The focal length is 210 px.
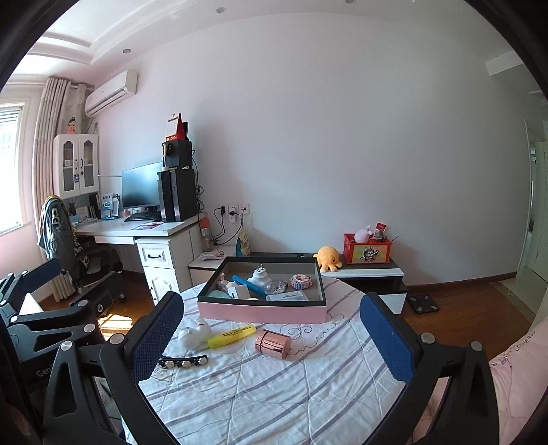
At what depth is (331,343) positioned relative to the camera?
35.2 centimetres

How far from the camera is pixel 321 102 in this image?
1.333 meters

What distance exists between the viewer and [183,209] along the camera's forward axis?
1.399 m

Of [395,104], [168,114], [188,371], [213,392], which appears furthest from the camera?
[168,114]

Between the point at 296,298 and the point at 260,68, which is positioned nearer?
the point at 296,298

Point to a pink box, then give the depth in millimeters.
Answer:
(264, 313), 424 millimeters

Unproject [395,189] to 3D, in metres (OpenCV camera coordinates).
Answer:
(0.974, -0.351, 1.408)

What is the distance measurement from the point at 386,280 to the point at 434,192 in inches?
34.73

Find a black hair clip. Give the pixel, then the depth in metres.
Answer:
[183,361], 0.298 metres

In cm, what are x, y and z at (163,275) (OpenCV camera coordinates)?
(-71.3, 27.1, 127.3)

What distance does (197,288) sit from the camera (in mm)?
573

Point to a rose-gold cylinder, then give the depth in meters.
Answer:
(273,344), 0.326 meters

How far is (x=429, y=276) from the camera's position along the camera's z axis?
152.9 cm

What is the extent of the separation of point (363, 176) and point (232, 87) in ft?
4.128

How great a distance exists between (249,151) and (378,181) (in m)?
1.006

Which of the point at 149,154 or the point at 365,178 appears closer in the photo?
the point at 365,178

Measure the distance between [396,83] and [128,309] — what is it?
3.008 m

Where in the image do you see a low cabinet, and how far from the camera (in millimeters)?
(363, 272), 1268 millimeters

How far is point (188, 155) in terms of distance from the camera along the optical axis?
4.719 feet

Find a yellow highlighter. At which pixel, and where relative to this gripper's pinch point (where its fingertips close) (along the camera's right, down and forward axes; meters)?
(232, 336), offset (-0.074, 0.162, 0.243)

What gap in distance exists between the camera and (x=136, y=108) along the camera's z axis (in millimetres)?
1533

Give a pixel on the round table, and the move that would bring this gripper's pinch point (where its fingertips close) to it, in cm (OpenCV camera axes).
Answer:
(274, 387), offset (0.6, 20.2, 13.8)

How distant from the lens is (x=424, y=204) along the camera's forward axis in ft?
4.552
